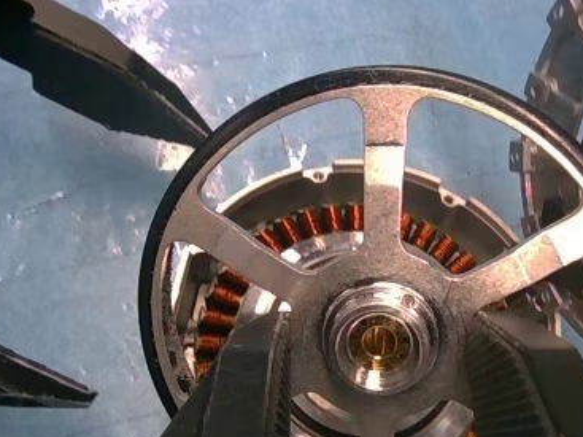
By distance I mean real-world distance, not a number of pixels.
The vector from the spot at pixel x=151, y=334 to the spot at pixel x=35, y=218 has a length of 9.3 cm.
Measured from the camera, the spot at pixel x=35, y=218 is 18.9 cm away.
The distance from the camera to the spot at pixel x=270, y=237 is 11.2 cm.
The camera is separated from the spot at pixel x=297, y=380 by 10.0 cm.
